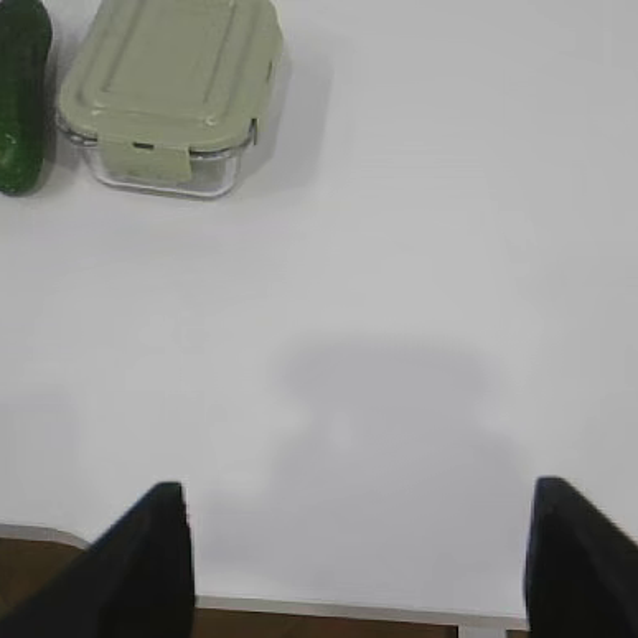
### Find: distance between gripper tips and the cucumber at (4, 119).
39.2 centimetres

